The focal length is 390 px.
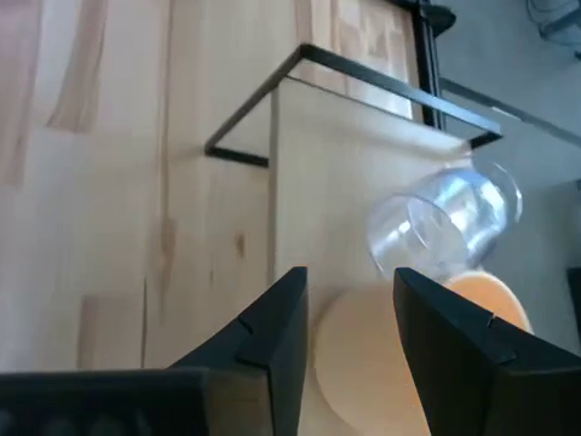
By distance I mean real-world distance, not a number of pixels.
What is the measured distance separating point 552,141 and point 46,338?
116.67 inches

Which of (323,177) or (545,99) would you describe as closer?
(323,177)

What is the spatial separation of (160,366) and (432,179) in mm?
268

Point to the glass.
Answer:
(447, 218)

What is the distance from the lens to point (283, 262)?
0.235 metres

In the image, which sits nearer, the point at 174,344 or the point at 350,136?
the point at 350,136

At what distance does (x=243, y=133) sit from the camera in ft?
1.334

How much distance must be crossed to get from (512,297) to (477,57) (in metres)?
2.482

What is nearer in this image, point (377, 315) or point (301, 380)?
point (301, 380)

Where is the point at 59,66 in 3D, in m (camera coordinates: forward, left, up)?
(0.336, 0.187, 0.124)

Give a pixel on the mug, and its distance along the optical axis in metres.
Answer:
[350, 351], 0.193 metres

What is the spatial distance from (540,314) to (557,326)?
17.1 cm

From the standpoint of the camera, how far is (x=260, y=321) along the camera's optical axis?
7.3 centimetres

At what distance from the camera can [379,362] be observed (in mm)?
173

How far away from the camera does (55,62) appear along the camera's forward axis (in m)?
0.335

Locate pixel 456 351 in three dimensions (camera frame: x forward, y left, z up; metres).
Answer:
(0.070, -0.030, -0.024)

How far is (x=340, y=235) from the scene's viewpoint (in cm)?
25.8

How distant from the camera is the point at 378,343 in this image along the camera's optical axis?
17.5cm

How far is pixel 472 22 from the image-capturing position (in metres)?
2.296
